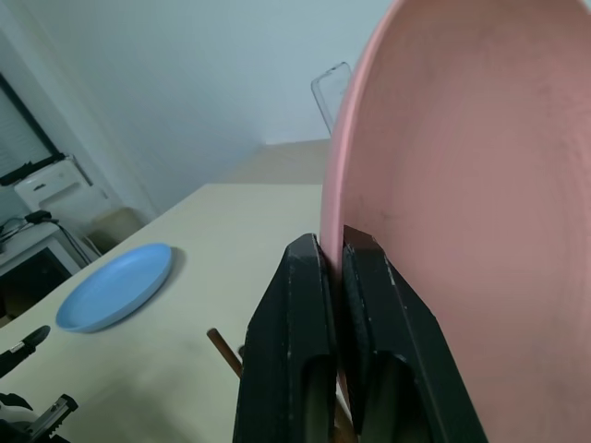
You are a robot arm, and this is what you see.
From the viewpoint of this photo, the point at (430, 99) is 4.8 inches away.
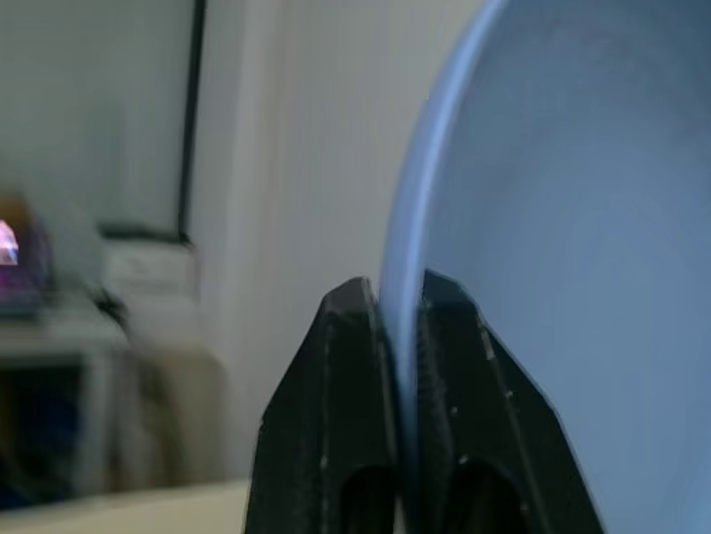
From the viewpoint of this photo, the point at (440, 288) is 3.1 inches away.
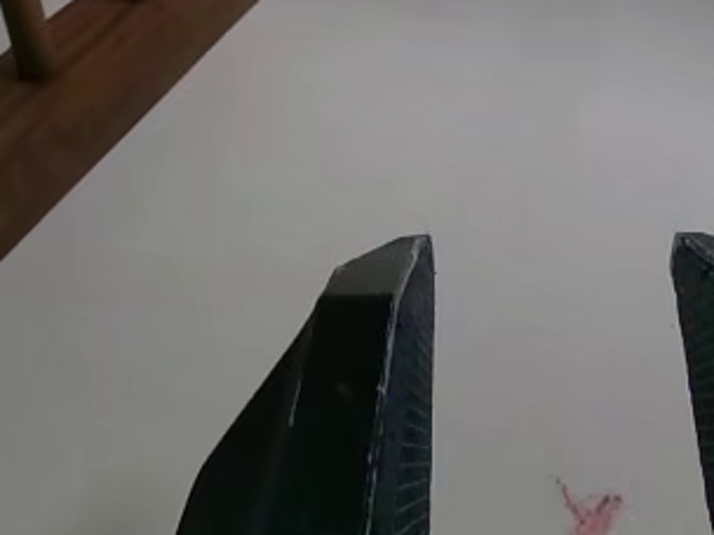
From the viewpoint of this photo, the point at (609, 48) is 9.7 inches away.
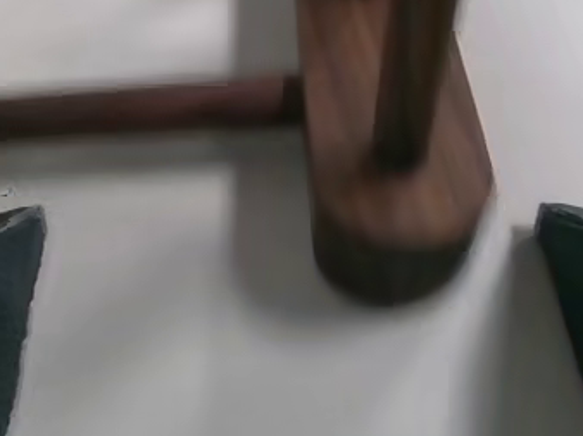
From the viewpoint of this photo, the point at (47, 290) is 3.9 inches away.
